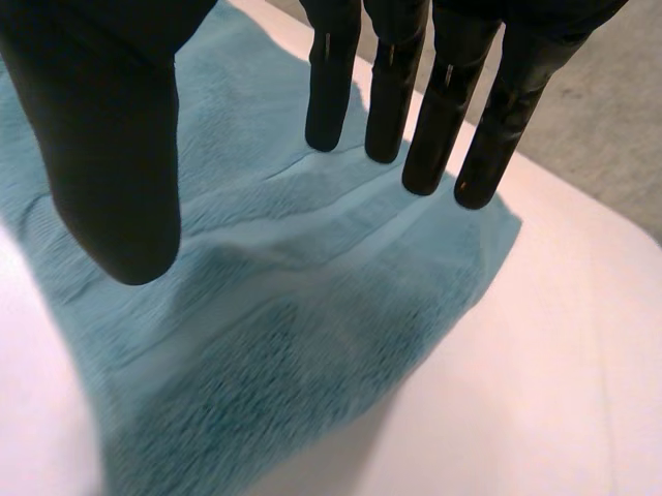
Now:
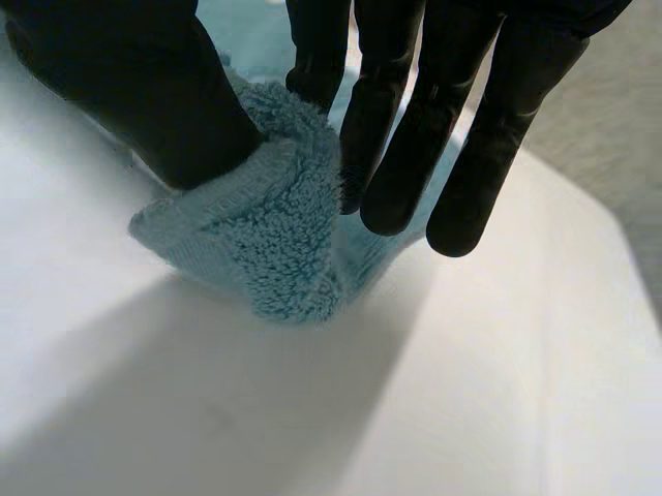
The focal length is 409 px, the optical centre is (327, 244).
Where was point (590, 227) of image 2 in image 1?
[632, 261]
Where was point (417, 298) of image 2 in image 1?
[482, 379]
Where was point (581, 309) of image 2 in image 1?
[635, 363]
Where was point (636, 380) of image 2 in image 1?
out of view
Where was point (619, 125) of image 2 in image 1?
[655, 152]
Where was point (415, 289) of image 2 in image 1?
[479, 370]
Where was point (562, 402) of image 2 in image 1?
[629, 474]
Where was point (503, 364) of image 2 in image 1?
[568, 438]
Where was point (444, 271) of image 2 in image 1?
[502, 344]
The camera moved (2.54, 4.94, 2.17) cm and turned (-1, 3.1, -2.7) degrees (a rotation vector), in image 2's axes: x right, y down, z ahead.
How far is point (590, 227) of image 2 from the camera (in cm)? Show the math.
Match in image 1: (632, 261)
Lens distortion: small
With the camera's turn undone = (632, 261) rotated by (1, -3.1, 2.7) degrees = (598, 267)
Parallax in y = 267 - 227 = 40 px
Pixels from centre = 267 - 244 = 23 px
Depth = (focal length * move down - pixels from centre * move ahead) / parallax = (409 * 4.94 - 23 * 2.17) / 40 = (2020.46 - 49.91) / 40 = 1970.55 / 40 = 49.3 cm
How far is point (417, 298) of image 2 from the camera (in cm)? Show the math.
Match in image 1: (482, 379)
Lens distortion: small
With the camera's turn undone = (482, 379) rotated by (1, -3.1, 2.7) degrees = (450, 375)
Parallax in y = 375 - 298 = 77 px
Pixels from centre = 375 - 244 = 131 px
Depth = (focal length * move down - pixels from centre * move ahead) / parallax = (409 * 4.94 - 131 * 2.17) / 77 = (2020.46 - 284.27) / 77 = 1736.19 / 77 = 22.5 cm
